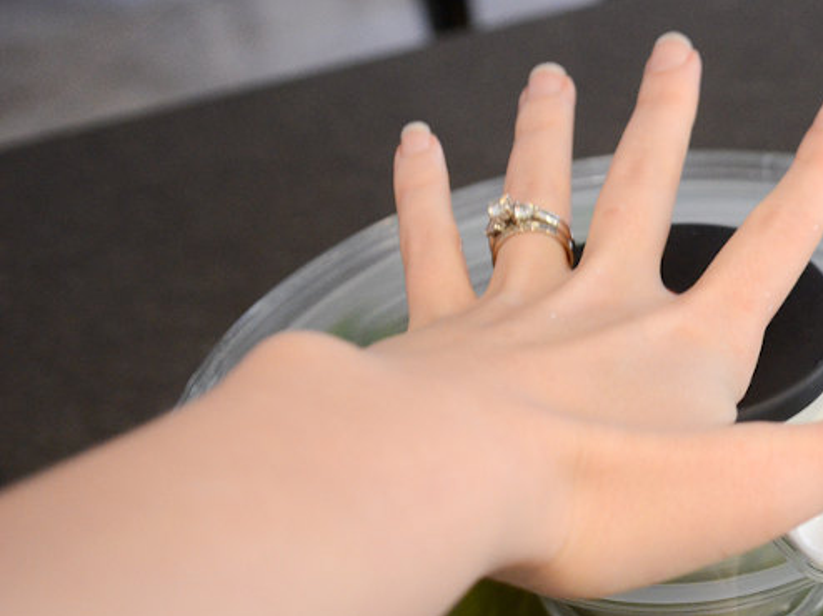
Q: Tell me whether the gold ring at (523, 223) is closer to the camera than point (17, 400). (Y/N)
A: Y
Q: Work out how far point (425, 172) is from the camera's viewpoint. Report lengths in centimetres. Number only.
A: 50.3
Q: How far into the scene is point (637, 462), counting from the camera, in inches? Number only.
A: 15.6
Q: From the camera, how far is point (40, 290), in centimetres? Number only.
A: 65.7
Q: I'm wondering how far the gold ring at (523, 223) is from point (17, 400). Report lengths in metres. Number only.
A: 0.217
